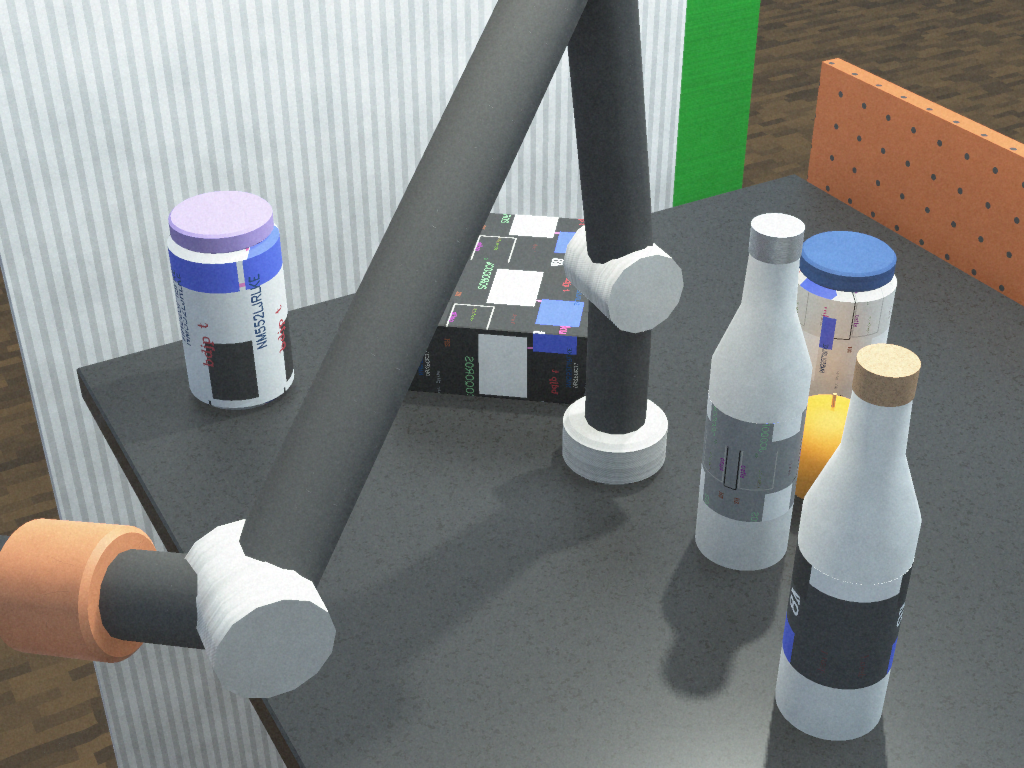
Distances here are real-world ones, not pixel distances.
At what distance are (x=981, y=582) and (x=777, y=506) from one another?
0.14 meters

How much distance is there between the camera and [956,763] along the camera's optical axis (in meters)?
0.75

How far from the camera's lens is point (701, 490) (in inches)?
34.63

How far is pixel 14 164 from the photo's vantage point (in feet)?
3.93

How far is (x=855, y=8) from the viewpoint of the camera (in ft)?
14.38

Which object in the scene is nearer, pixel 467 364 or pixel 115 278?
pixel 467 364

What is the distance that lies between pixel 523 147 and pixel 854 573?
0.85 m

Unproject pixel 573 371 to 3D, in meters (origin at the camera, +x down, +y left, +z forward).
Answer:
(-0.009, -0.045, 1.022)

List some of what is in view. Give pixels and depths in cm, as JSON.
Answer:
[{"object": "jar", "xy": [231, 299], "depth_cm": 97.5}]

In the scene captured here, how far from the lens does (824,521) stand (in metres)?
0.70

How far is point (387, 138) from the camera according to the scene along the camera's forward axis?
137.1 cm

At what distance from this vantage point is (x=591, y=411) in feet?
3.11

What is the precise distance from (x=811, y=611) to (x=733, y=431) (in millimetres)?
139

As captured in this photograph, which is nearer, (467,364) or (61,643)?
(61,643)

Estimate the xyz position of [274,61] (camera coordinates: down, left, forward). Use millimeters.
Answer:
(-297, 218, 1271)

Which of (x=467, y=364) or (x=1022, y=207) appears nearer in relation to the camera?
(x=467, y=364)

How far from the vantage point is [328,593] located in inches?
34.07

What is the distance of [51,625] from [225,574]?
0.09 m
